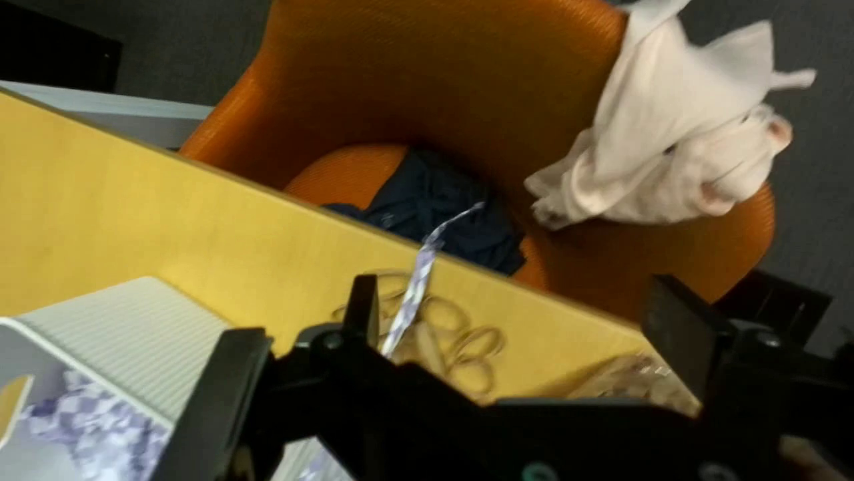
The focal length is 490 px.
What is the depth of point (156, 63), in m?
1.281
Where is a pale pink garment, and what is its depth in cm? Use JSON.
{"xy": [667, 133], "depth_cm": 36.6}
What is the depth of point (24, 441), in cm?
48.4
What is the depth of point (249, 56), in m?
1.236
